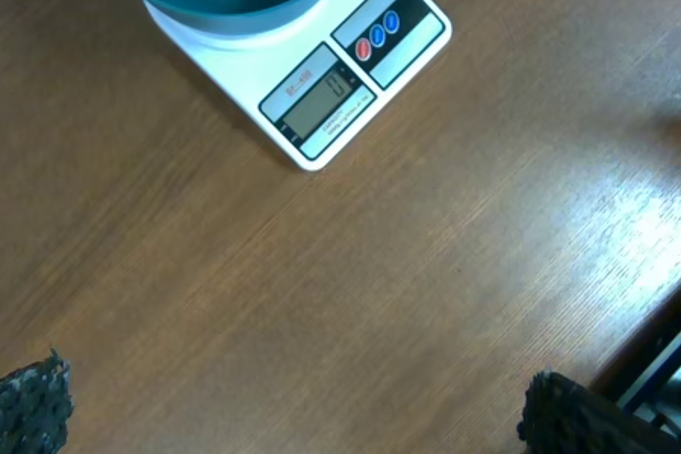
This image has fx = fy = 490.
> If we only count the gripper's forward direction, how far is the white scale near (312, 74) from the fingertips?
0.287 m
